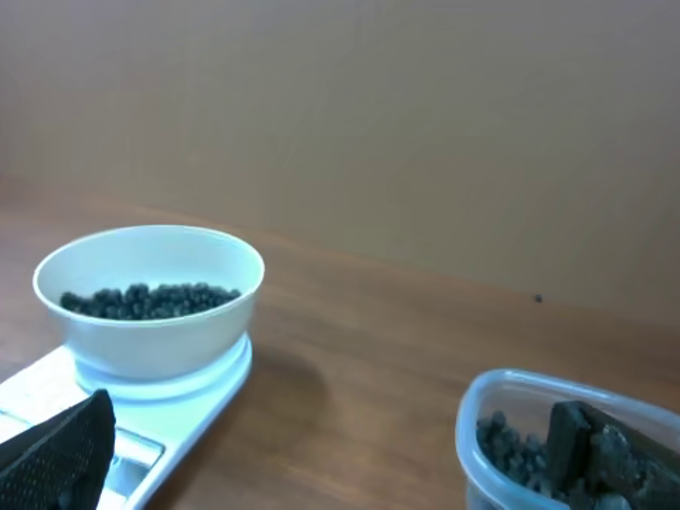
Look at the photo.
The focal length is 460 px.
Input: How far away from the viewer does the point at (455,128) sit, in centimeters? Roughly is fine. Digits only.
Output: 56
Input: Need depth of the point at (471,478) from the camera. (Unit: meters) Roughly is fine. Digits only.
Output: 0.26
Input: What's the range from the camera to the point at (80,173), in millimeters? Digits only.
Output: 785
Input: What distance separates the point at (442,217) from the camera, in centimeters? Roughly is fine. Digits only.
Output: 61
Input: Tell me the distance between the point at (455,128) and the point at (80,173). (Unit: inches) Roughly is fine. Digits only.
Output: 25
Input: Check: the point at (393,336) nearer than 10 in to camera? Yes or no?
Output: No
